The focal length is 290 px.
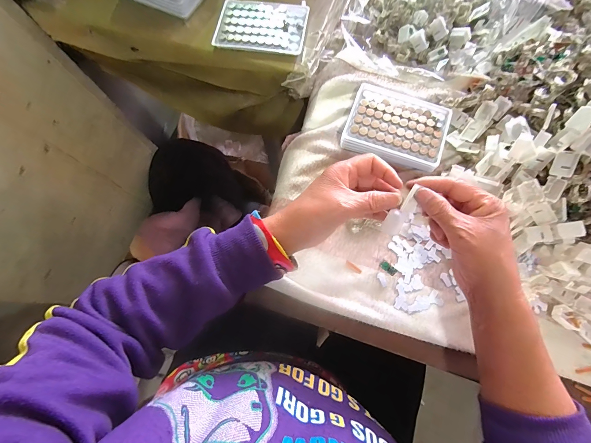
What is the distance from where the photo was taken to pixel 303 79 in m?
0.405

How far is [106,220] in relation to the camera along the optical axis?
727mm

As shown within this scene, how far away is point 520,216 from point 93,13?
669 mm

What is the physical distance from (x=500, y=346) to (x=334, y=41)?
472mm

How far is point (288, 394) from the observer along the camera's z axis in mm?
266

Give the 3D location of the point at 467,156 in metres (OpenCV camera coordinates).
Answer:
(0.225, -0.084, 0.368)

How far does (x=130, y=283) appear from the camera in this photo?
0.269 metres

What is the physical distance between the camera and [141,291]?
0.869 feet

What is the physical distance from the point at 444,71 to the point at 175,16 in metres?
0.414

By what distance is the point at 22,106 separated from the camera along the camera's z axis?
0.490 m

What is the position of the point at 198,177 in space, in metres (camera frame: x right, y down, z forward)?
(-0.278, -0.127, 0.840)

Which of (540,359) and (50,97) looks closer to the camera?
(540,359)

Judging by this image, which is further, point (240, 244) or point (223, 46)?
point (223, 46)

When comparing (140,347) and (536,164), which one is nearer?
(140,347)

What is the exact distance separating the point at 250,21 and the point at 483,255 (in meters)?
0.434

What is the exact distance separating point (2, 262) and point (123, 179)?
28.5 cm

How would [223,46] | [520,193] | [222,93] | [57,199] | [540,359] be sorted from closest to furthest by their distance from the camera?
[540,359]
[520,193]
[223,46]
[222,93]
[57,199]

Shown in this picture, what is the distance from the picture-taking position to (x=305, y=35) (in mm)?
412

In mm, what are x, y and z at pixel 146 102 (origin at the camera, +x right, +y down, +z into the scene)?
(-526, -422, 1038)

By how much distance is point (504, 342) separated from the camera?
23.7cm

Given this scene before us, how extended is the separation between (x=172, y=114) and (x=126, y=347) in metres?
1.034

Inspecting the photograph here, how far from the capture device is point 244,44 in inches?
16.33

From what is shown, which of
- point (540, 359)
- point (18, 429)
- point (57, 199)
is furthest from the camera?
point (57, 199)
